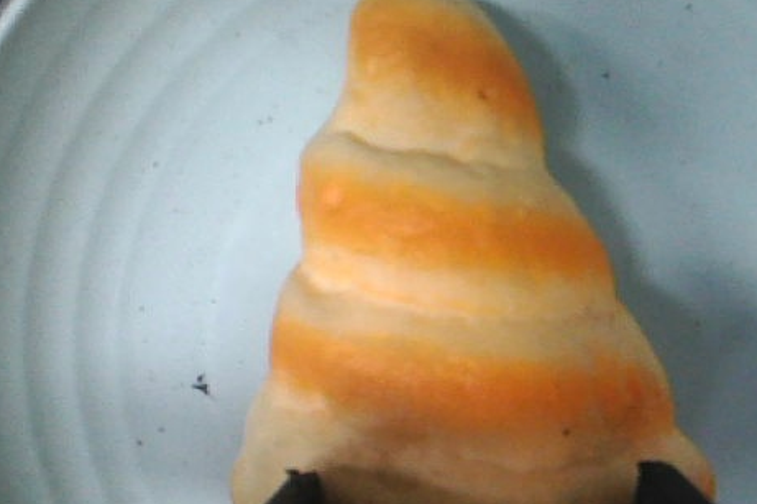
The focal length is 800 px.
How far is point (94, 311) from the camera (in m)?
0.148
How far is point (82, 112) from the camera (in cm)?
14.0
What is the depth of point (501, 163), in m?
0.133
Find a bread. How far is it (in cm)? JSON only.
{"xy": [470, 388], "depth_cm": 12.1}
